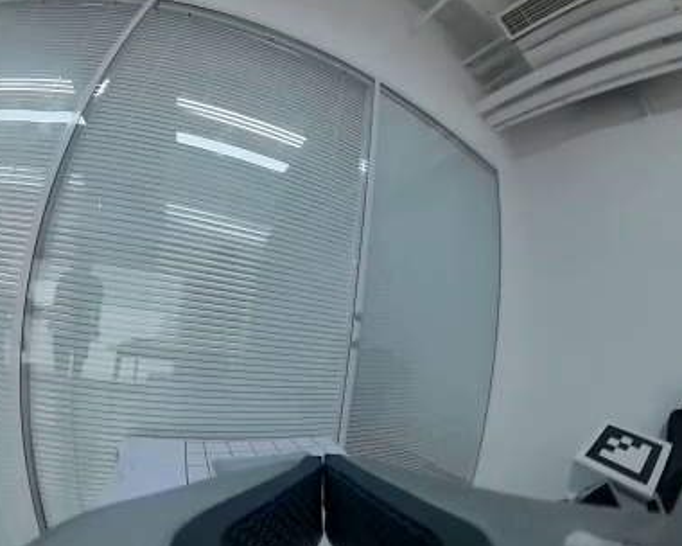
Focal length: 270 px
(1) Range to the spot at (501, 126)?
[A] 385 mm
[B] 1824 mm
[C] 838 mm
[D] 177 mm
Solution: B
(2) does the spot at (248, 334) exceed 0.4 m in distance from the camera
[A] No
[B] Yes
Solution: B
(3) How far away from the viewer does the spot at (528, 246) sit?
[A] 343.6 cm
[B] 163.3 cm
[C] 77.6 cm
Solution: B
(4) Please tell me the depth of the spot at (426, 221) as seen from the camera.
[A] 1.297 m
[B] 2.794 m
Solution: A
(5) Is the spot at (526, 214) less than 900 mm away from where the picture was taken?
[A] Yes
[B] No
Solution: B
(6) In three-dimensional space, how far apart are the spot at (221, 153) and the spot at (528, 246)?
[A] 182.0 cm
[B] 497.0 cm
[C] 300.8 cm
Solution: A
